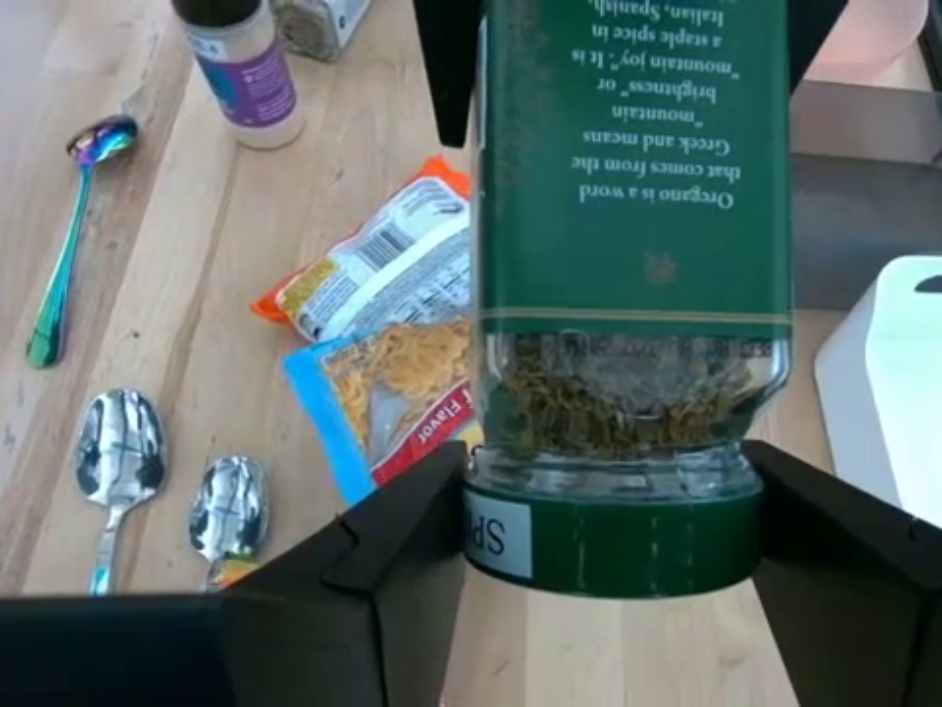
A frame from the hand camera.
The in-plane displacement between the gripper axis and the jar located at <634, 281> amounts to 0 centimeters right and 4 centimeters up.
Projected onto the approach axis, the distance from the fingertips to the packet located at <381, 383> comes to 17 centimeters.
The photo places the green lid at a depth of 8 centimeters.
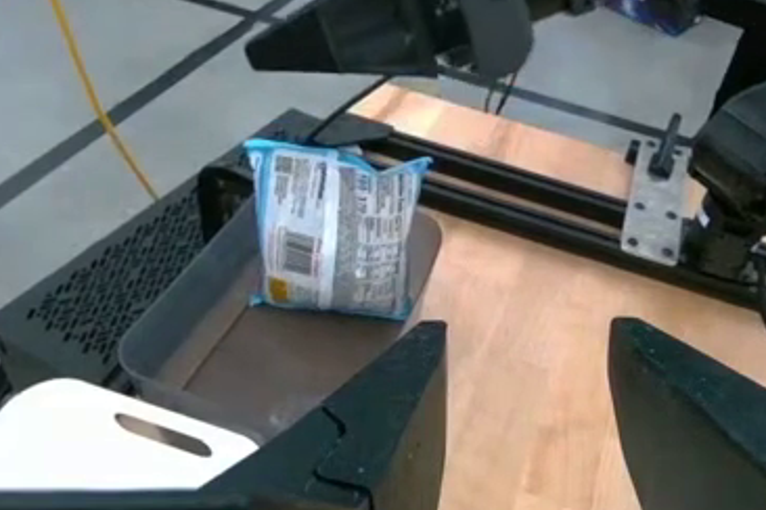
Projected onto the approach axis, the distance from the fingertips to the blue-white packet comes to 32 centimeters.
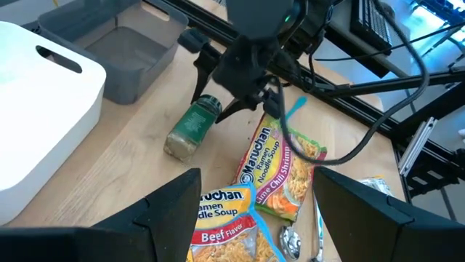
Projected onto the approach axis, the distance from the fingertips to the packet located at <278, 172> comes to 21 centimeters.
